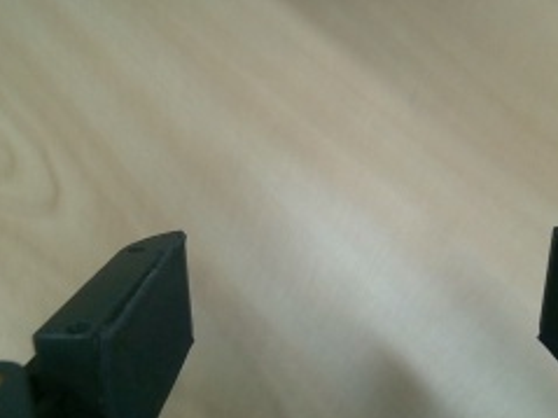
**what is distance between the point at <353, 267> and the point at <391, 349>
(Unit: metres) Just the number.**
0.022

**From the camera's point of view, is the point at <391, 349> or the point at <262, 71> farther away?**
point at <262, 71>

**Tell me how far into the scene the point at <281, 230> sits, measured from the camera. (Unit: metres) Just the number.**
0.129

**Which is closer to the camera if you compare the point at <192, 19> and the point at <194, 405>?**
point at <194, 405>

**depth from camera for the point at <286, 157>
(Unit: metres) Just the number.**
0.140

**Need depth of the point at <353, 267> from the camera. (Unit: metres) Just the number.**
0.127

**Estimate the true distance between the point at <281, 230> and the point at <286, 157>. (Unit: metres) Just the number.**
0.022

